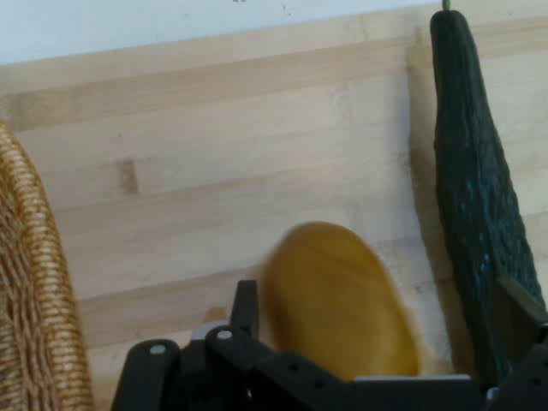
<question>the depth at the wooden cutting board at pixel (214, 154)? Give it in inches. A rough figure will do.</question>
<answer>11</answer>
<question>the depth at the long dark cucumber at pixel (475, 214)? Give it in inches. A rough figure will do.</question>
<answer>10</answer>
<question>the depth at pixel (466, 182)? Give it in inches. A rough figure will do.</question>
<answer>10</answer>
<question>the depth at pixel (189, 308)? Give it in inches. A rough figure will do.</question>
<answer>10</answer>
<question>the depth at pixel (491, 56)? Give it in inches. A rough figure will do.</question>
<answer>12</answer>
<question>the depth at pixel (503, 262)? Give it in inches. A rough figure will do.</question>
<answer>9</answer>
